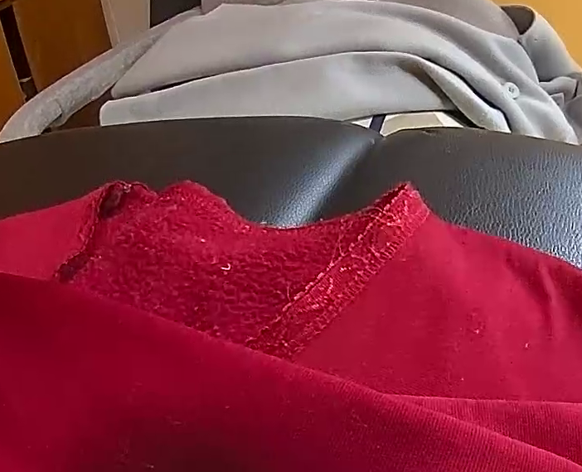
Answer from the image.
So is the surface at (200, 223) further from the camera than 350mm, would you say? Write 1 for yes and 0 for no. 0
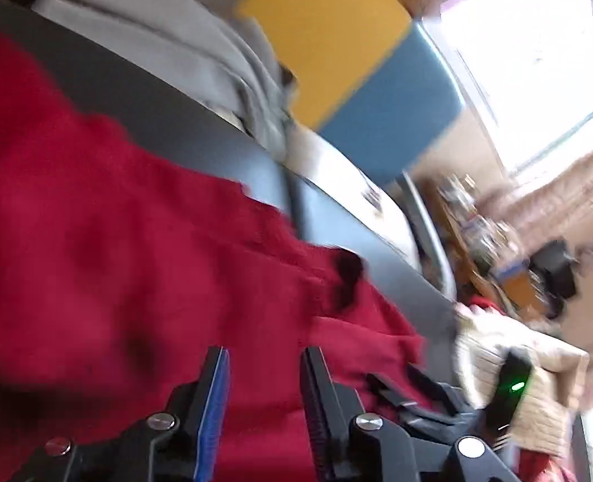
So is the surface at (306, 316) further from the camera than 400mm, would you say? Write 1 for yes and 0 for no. 0
